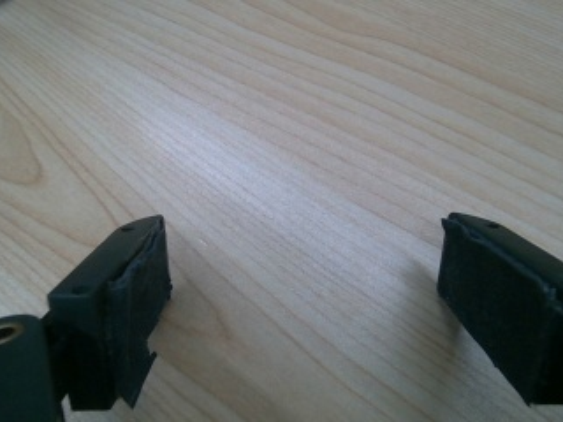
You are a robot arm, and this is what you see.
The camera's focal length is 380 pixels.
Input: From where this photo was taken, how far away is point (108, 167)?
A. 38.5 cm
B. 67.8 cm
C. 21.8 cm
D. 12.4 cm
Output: D
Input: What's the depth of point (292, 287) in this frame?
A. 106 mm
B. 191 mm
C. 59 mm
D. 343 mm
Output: A
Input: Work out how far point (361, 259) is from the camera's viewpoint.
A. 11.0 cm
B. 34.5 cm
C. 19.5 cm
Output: A
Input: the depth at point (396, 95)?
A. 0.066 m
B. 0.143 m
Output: B
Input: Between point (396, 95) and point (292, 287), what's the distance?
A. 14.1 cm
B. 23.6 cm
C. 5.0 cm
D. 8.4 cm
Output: D
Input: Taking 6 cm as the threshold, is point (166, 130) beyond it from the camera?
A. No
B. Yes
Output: B
